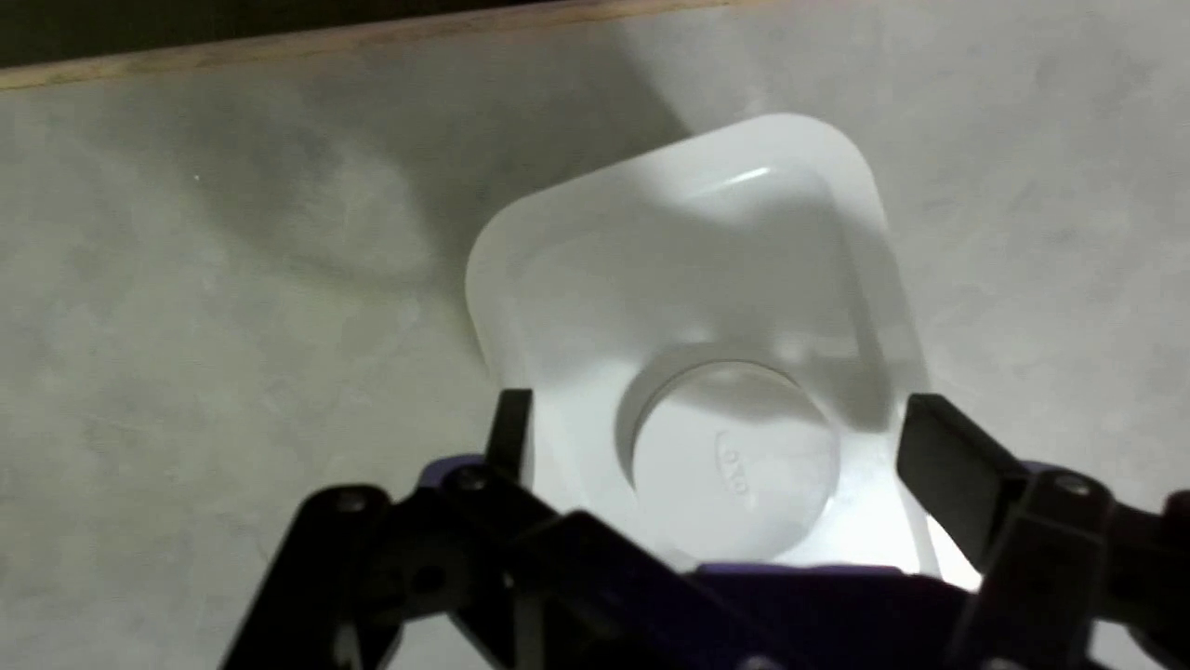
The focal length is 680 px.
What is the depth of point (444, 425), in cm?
35.4
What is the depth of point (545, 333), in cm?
17.8
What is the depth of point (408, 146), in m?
0.330
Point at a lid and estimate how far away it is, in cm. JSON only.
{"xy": [689, 252], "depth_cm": 17.2}
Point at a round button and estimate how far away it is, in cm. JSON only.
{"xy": [734, 465], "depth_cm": 17.5}
